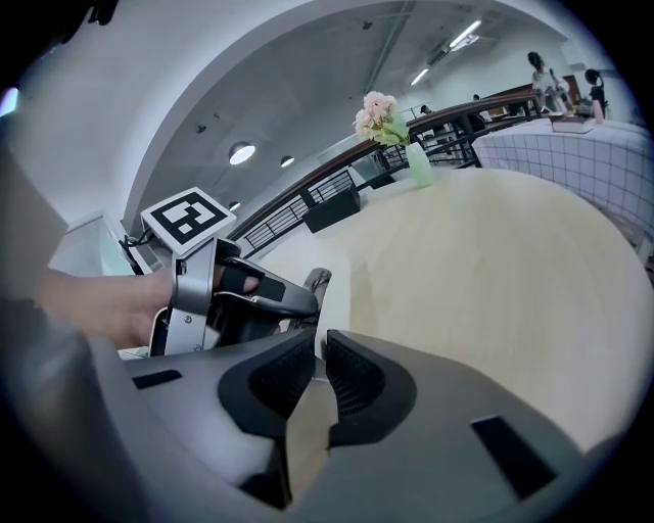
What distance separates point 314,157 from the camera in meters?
5.28

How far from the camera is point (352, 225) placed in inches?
16.93

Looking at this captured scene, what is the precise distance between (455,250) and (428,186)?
0.30 m

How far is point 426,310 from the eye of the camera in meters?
0.13

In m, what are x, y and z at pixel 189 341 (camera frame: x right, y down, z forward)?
(-0.097, 0.063, 0.082)

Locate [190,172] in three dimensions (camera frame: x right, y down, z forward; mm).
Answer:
(-3384, -2137, 2929)

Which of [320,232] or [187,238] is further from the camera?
[320,232]

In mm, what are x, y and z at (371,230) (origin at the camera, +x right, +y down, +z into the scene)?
(108, -57, 334)

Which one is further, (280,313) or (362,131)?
(362,131)

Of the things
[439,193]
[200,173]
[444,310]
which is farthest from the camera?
[200,173]

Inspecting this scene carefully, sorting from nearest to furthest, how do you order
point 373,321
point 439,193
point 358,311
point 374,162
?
point 373,321 < point 358,311 < point 439,193 < point 374,162

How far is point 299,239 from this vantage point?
2.040 ft

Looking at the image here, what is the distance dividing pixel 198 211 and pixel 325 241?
0.34m

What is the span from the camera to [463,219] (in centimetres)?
18.8

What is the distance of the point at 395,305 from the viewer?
151mm

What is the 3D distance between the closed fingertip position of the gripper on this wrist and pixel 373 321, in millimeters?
77

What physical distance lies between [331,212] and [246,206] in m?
6.45

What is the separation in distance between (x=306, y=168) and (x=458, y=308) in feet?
21.12

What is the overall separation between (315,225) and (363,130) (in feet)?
1.13

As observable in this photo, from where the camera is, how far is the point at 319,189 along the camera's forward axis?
5954 mm

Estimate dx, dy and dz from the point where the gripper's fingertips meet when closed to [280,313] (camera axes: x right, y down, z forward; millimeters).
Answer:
(-34, 2, 34)

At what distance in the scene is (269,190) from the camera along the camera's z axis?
570.1 centimetres

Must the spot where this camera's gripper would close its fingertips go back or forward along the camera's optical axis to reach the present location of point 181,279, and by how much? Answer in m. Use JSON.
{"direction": "back", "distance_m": 0.022}

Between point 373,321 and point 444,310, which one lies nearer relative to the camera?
point 444,310

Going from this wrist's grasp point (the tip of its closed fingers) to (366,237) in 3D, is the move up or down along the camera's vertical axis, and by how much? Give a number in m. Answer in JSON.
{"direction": "up", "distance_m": 0.092}

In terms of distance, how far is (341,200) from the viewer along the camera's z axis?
0.49 meters
